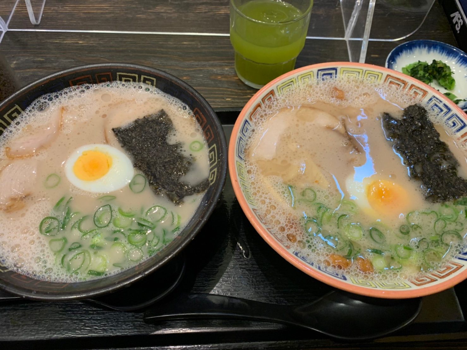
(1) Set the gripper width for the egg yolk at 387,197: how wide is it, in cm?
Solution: 4
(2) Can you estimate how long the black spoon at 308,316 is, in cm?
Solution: 20
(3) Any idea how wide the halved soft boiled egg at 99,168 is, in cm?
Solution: 4
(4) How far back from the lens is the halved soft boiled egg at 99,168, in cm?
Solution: 36
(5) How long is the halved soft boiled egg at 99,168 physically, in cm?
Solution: 6
